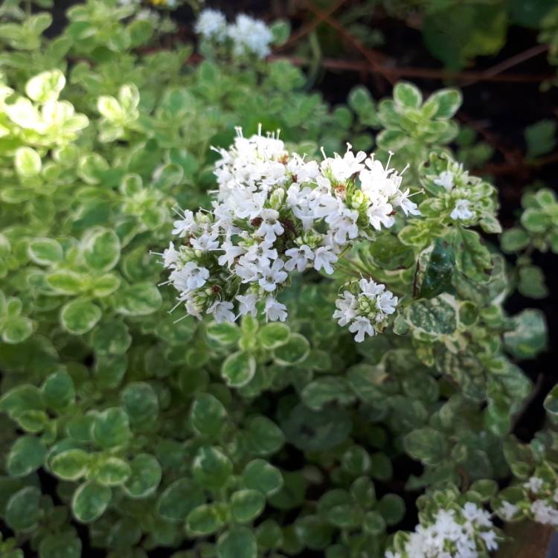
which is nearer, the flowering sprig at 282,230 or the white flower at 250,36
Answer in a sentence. Weighing the flowering sprig at 282,230 against the white flower at 250,36 for camera distance, the nearer is the flowering sprig.
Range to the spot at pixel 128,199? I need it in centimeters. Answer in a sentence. From the lens, the spot at pixel 128,199 is about 23.1 centimeters away.
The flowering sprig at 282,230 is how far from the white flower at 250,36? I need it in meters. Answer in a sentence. A straight line from the white flower at 250,36 to the flowering sprig at 282,230 would be 0.118 meters long.
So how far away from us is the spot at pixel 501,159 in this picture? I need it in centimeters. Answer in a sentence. The distance between the lens and the spot at pixel 501,159 is 33.1 centimeters.
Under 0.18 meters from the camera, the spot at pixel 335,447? No.
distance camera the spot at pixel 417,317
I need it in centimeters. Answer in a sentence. From the viewpoint of this photo, the spot at pixel 417,317 is 20.5 centimeters away.
